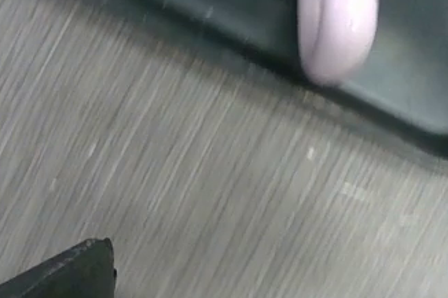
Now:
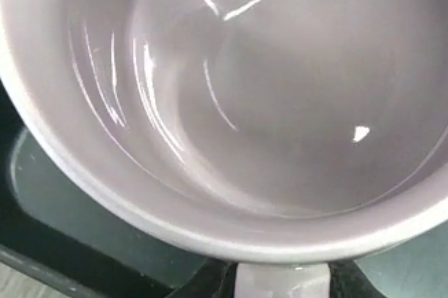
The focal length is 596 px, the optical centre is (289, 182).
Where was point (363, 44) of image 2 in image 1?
out of view
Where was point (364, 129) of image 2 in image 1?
out of view
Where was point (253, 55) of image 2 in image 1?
out of view
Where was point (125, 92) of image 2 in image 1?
out of view
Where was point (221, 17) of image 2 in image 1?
out of view
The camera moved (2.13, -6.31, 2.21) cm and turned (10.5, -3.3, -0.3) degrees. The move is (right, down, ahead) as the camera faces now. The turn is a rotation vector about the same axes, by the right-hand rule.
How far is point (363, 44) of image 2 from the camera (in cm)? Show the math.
Match in image 1: out of view, so can't triangulate
Estimated depth ≈ 15.8 cm
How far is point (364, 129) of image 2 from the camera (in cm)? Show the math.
Match in image 1: out of view, so can't triangulate
Estimated depth ≈ 15.6 cm
